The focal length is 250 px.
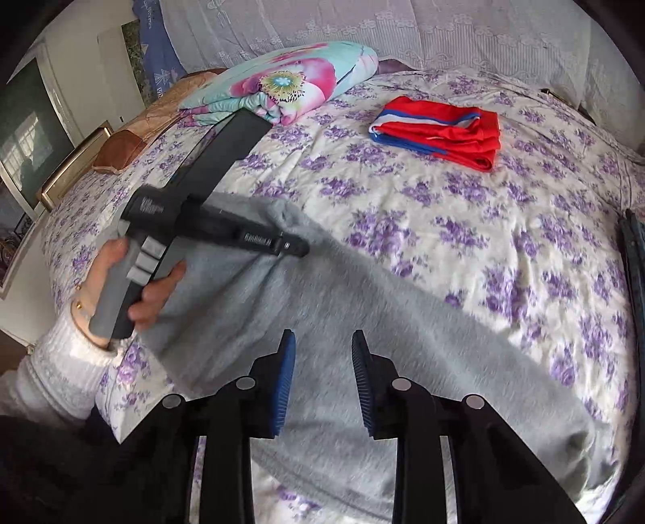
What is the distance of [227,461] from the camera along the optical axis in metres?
0.042

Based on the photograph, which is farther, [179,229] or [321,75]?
[321,75]

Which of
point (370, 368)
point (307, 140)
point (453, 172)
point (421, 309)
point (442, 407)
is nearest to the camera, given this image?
point (442, 407)

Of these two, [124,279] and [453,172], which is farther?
[453,172]

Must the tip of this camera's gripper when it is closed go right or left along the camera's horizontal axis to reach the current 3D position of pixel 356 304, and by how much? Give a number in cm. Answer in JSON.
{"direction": "right", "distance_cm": 2.6}

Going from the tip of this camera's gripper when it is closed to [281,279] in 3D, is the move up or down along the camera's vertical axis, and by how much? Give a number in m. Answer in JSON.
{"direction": "up", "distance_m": 0.032}

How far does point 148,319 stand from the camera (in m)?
0.166

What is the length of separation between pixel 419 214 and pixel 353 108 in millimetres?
356

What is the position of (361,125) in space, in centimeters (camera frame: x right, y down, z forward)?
(7.0, -28.1, 40.3)

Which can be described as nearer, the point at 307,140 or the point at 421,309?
the point at 421,309

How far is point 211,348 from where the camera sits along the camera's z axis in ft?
0.671

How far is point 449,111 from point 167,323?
1.823 ft

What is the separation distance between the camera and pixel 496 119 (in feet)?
0.934

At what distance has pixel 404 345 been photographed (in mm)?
188

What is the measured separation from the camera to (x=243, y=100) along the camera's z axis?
41.3 centimetres

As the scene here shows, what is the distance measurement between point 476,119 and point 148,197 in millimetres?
465

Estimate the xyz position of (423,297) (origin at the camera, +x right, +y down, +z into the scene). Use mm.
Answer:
(88, 20, 207)

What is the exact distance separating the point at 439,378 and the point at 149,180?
589 millimetres

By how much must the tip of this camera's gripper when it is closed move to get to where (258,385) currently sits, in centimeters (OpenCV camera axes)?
(-2.3, 0.1, -5.4)

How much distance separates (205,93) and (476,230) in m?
0.661

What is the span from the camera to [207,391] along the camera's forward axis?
0.602ft

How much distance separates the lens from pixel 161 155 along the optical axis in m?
0.457

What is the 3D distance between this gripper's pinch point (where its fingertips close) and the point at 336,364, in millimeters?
67

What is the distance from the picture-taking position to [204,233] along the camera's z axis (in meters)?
0.139

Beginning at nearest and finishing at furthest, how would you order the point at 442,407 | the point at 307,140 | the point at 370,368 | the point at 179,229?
the point at 442,407, the point at 370,368, the point at 179,229, the point at 307,140

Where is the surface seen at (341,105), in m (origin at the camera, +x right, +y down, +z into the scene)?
(0.040, -0.388, 0.471)

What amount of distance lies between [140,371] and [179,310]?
3.51 inches
